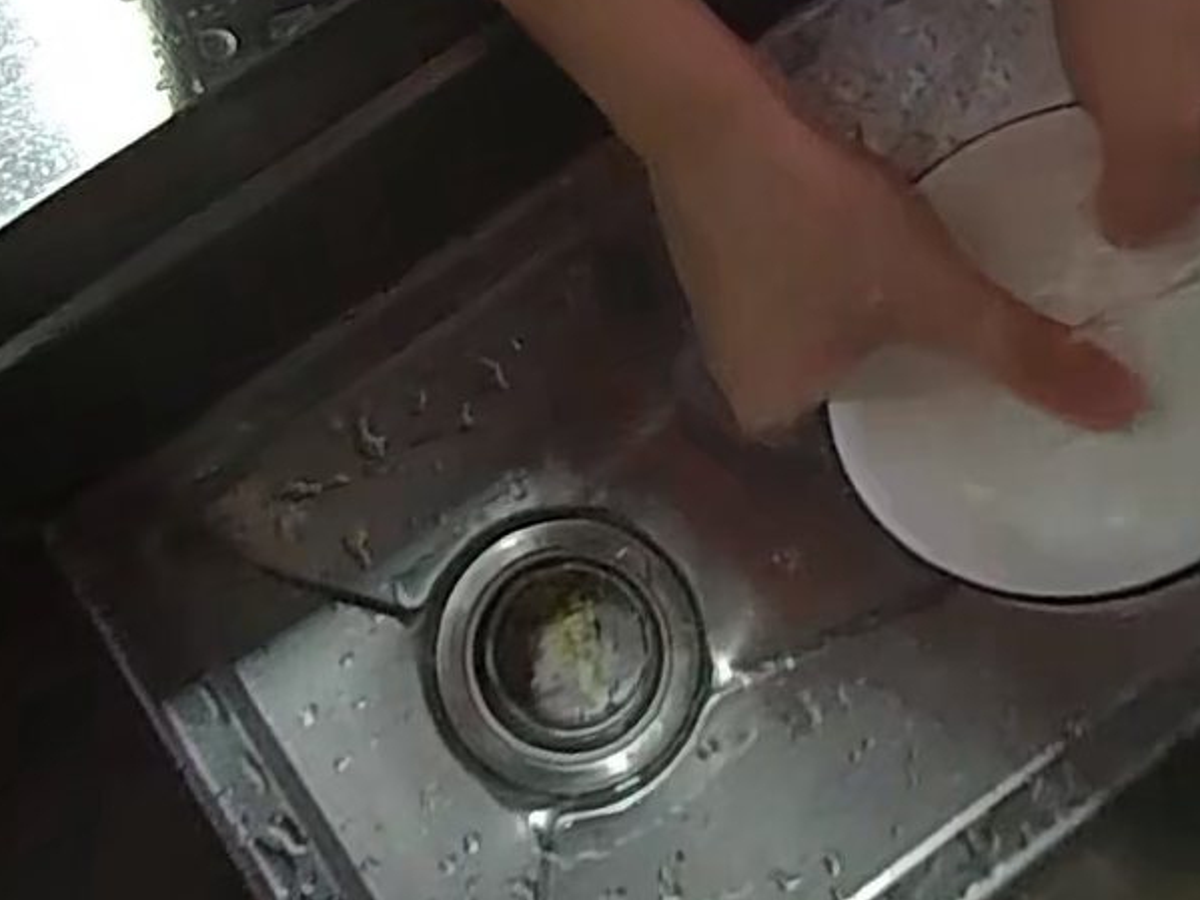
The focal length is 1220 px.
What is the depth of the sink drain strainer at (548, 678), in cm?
52.9
